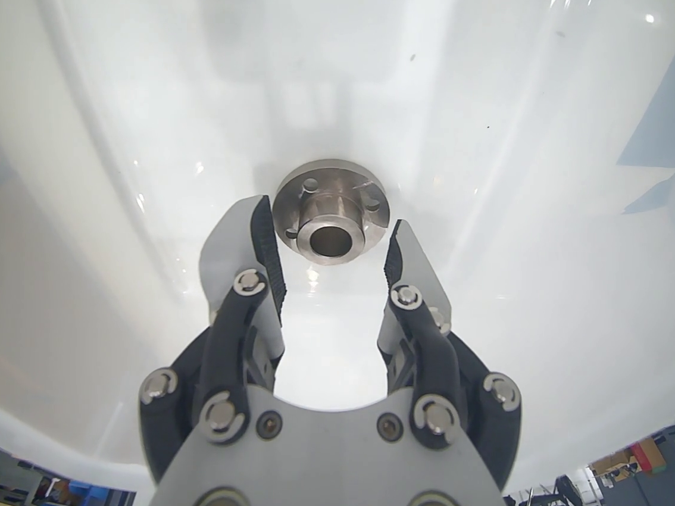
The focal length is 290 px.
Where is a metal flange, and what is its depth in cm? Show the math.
Position in the image: (331, 208)
Edges: (313, 161), (347, 262)
Size in pixels = √((347 − 313)² + (262 − 161)²) = 107 px
Physical size ≈ 4.7 cm
Depth = focal length × physical size / size in pixels = 290 × 4.7 / 107 = 12.7 cm
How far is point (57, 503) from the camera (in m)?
2.740
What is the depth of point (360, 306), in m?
0.193
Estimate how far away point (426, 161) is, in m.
0.127
